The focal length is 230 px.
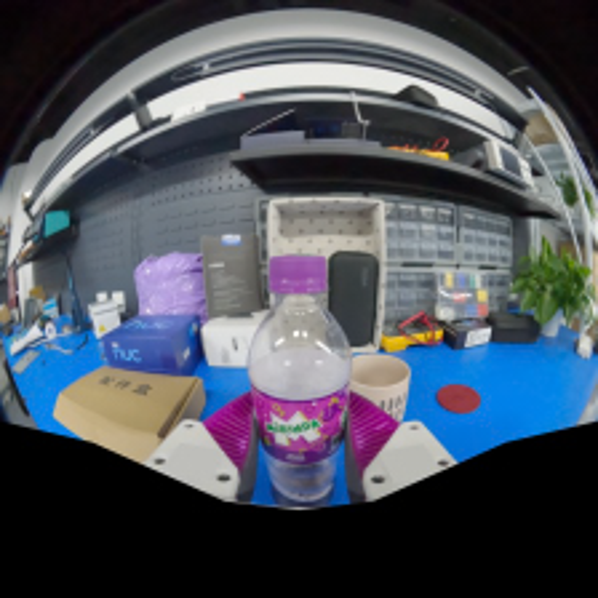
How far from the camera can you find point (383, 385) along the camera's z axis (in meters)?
0.322

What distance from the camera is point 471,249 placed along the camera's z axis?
54.7 cm

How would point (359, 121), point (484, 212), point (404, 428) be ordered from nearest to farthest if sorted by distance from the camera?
point (404, 428)
point (359, 121)
point (484, 212)

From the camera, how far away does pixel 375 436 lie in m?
0.090

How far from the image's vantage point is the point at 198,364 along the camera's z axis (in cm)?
48.4

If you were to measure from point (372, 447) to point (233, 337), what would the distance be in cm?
41.8

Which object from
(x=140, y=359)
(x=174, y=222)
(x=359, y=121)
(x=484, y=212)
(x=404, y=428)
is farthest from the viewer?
(x=174, y=222)

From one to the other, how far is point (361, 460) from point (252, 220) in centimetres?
74.8

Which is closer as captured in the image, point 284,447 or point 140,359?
point 284,447

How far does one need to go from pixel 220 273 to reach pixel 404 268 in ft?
1.519

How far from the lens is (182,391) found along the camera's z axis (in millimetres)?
284

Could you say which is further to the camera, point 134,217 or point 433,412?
point 134,217

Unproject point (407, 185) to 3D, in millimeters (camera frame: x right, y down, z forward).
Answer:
(360, -377, 658)

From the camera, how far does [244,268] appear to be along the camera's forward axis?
0.540 m

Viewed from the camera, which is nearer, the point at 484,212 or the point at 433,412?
the point at 433,412

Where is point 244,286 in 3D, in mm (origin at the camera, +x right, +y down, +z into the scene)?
(-132, -26, 546)

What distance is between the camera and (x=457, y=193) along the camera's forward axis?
63.5 cm

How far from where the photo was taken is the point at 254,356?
0.355ft

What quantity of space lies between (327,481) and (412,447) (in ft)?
0.319

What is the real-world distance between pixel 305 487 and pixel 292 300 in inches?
5.27

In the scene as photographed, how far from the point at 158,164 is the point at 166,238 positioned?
0.330m

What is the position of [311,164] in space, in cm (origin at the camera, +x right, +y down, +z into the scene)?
(2.6, -31.5, 48.6)

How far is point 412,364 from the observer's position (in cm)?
44.6
